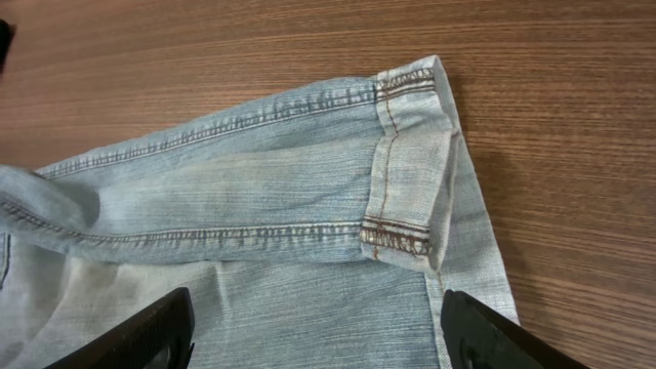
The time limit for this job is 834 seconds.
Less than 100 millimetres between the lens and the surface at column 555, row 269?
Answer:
Nope
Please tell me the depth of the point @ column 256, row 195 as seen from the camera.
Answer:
193 millimetres.
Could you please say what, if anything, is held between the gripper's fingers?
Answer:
Nothing is held.
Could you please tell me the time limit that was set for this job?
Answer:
The time limit for this job is 834 seconds.
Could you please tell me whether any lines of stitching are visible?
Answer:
Yes, they are.
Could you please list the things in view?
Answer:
I can see a light blue denim garment, a brown wood-grain surface, two black gripper fingertips and part of a dark object at the top left.
